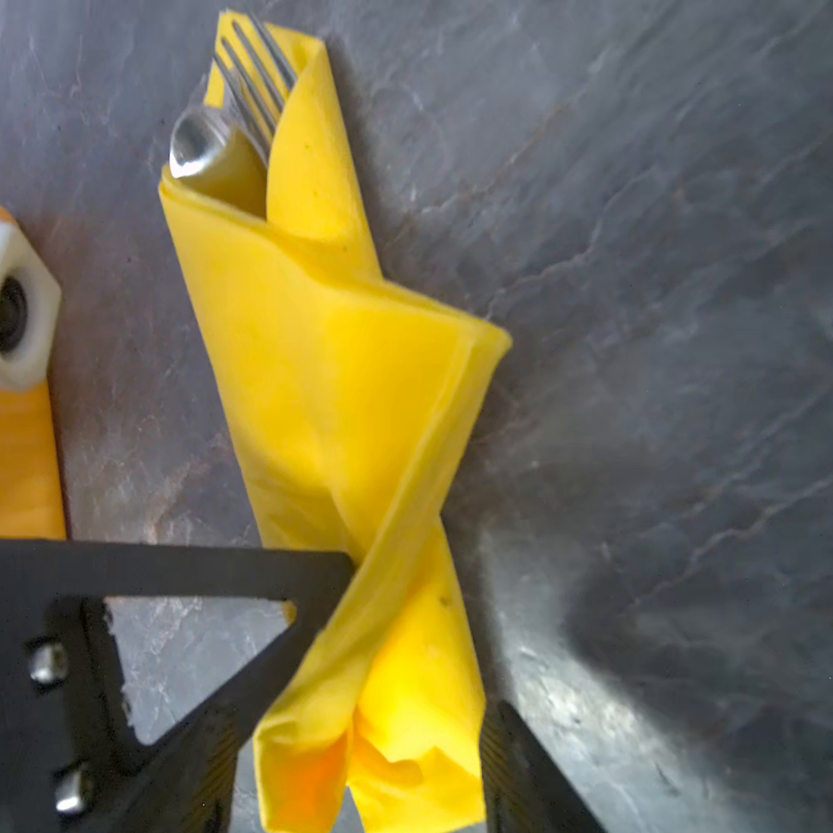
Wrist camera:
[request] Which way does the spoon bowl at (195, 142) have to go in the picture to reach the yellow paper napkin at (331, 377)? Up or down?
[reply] down
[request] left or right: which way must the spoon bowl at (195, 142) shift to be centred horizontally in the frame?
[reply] right
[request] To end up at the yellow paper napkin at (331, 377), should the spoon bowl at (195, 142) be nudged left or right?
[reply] right
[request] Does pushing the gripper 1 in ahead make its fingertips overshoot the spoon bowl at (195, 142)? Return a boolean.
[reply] false
